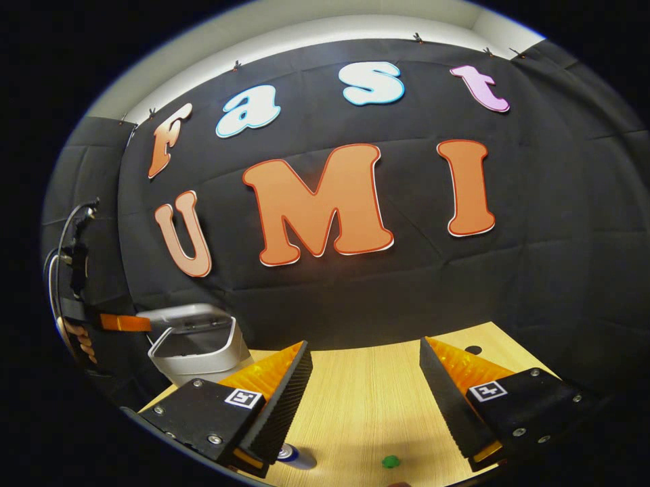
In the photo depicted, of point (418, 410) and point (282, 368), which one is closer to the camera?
point (282, 368)

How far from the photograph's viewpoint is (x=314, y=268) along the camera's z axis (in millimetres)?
583

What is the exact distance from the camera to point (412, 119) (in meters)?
0.460

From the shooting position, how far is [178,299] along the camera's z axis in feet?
2.024

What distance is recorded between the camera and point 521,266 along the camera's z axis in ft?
1.565

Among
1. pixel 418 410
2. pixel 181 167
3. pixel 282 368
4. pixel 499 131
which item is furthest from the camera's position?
pixel 181 167

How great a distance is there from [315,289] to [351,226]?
22.3 centimetres

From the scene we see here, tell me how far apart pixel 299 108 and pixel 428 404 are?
2.860 feet

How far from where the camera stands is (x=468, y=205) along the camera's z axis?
476 millimetres

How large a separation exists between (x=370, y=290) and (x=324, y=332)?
0.215m

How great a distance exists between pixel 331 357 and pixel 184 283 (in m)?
0.556

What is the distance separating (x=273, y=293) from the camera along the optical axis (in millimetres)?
625

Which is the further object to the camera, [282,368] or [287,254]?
[287,254]

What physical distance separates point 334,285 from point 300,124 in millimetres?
504

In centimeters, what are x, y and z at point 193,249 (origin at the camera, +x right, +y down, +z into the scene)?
(-42.3, 1.9, 60.9)

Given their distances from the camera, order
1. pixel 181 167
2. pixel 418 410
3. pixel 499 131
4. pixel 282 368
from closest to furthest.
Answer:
pixel 282 368, pixel 418 410, pixel 499 131, pixel 181 167

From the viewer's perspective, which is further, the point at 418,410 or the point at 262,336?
the point at 262,336

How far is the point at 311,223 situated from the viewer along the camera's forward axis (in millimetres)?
551

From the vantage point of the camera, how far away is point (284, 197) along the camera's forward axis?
548 mm

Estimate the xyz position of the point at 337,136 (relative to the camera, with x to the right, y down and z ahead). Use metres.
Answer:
(0.023, -0.309, 0.500)

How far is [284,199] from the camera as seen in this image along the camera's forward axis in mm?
548

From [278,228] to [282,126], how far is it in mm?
321

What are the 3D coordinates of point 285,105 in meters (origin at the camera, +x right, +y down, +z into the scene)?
(-0.130, -0.445, 0.502)
